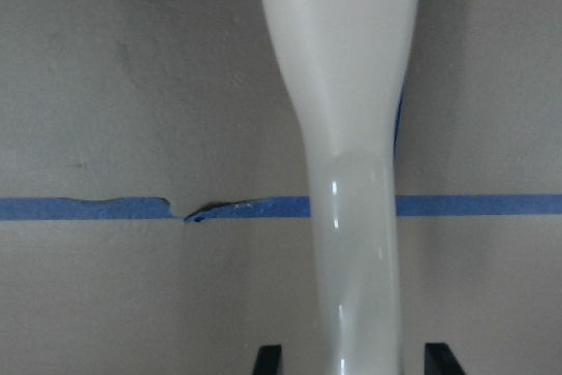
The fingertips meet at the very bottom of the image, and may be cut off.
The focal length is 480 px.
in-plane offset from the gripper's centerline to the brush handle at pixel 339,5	0.6 cm to the left; 10.7 cm up
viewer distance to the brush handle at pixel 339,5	11.1 cm
